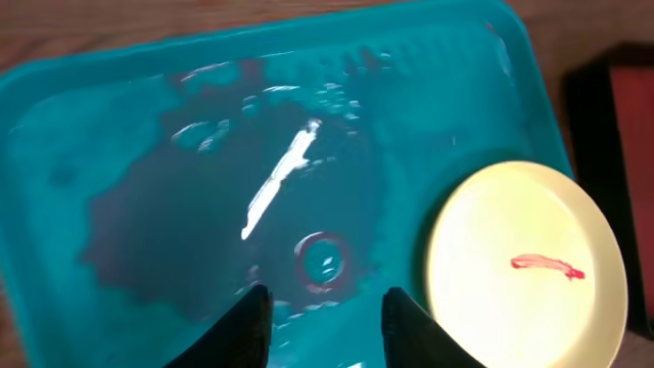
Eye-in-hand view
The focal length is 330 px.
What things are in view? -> Teal tray, liquid, white strip, ring, pale round dish, small red piece, dark red-and-black object, wooden surface.
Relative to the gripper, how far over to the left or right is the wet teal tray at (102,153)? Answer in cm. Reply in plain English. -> The side offset from the fingertips to the wet teal tray at (102,153) works out to 14.0 centimeters left.
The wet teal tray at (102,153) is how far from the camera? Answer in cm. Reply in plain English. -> Seen from the camera, the wet teal tray at (102,153) lies at a depth of 20.5 centimeters.
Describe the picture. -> Two dark gripper fingers reach over a wet teal tray holding a white strip and a ring, with a pale round dish at the right and a wooden surface beneath.
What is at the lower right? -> It is a pale round dish with a small red piece on it.
